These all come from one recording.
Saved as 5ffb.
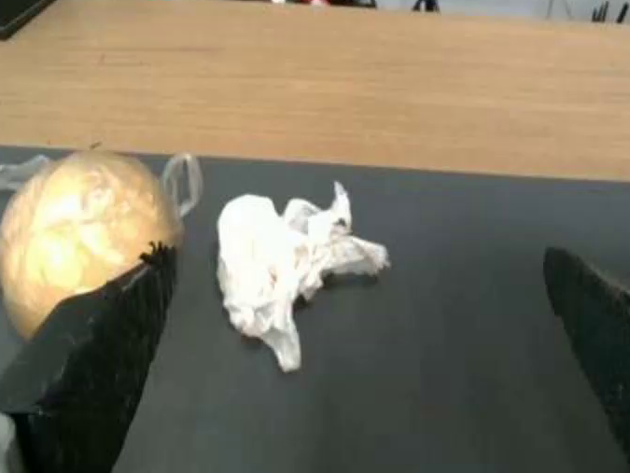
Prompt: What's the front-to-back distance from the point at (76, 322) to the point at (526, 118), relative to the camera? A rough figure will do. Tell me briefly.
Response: 284 millimeters.

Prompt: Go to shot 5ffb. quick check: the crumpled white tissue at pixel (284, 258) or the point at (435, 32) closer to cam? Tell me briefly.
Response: The crumpled white tissue at pixel (284, 258) is nearer the lens.

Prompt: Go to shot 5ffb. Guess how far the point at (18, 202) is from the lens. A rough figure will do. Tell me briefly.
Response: It's 203 millimeters away.

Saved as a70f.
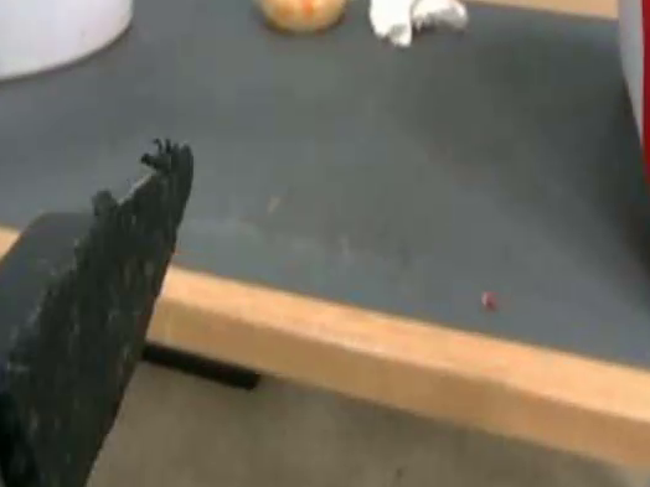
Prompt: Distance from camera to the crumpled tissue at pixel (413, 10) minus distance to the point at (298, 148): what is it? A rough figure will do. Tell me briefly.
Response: 116 millimeters more distance.

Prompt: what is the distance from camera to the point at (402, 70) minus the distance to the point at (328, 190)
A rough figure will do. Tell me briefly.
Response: It's 111 millimeters farther away.

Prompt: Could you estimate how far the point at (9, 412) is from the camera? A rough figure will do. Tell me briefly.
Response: Estimated at 79 millimeters.

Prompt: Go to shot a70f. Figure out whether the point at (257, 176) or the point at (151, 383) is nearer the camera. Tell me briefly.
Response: The point at (257, 176), by the look of it.

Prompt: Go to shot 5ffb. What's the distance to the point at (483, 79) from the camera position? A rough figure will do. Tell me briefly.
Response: I'd say 414 millimeters.

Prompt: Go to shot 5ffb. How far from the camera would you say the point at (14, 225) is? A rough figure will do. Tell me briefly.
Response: The point at (14, 225) sits about 197 millimeters away.

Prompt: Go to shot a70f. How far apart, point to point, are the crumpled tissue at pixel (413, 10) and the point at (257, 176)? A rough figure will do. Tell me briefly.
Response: Somewhere around 217 millimeters.

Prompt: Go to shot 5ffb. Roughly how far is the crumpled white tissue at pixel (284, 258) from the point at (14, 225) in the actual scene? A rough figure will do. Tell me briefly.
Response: approx 116 millimeters

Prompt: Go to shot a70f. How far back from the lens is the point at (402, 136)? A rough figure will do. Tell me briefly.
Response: That's 398 millimeters.

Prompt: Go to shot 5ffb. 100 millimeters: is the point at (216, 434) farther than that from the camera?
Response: Yes.

